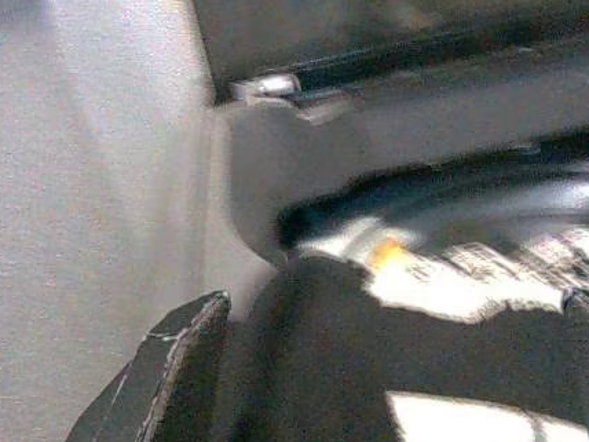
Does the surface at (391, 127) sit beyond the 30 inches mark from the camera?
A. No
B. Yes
A

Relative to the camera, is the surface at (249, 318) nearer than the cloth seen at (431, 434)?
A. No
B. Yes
A

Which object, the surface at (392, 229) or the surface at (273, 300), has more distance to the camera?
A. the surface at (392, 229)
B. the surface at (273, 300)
A

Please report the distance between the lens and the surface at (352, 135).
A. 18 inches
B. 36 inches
A

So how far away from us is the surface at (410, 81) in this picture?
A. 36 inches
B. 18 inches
B

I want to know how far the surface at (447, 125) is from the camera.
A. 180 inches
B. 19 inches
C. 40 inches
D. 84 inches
B

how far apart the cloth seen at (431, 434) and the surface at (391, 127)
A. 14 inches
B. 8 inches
A

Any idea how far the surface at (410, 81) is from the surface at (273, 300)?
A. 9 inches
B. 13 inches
B

